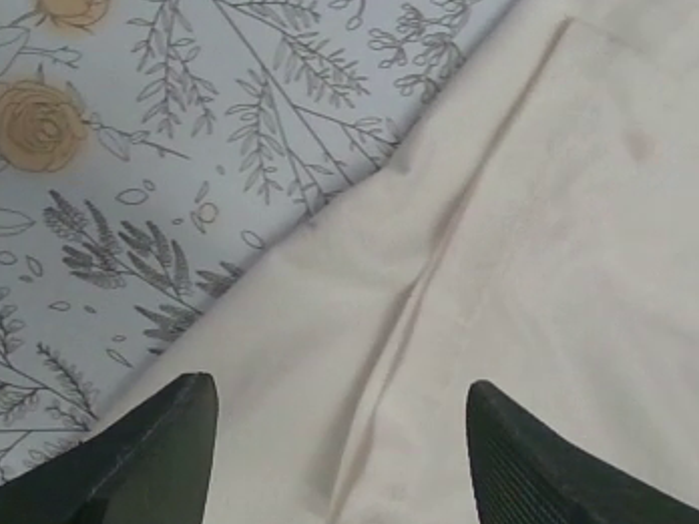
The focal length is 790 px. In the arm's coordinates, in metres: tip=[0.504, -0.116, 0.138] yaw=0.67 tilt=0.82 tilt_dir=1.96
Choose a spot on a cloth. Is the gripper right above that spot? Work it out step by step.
Cloth: pixel (675, 217)
Where the gripper would land: (242, 325)
Error right in the image ≈ 0.158 m
Error up in the image ≈ 0.035 m
Image right, in the arm's axes = (cos(yaw), sin(yaw)) = (cos(0.67), sin(0.67)) = (0.784, 0.621)
Image up, in the arm's axes = (-sin(yaw), cos(yaw)) = (-0.621, 0.784)
Move = error right × image right + error up × image up = 0.158 × (0.784, 0.621) + 0.035 × (-0.621, 0.784) = (0.102, 0.126) m
Goal = tip + move = (0.504, -0.116) + (0.102, 0.126) = (0.606, 0.010) m
Distance to move = √(0.102² + 0.126²) = 0.162 m
Lined up (within 0.02 m)? 0.162 ≥ 0.02, so no
